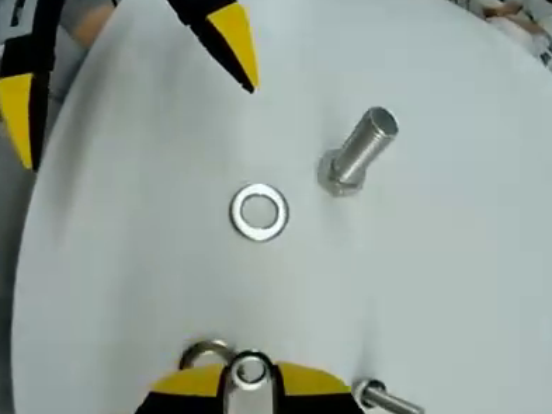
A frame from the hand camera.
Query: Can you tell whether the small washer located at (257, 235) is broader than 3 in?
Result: No.
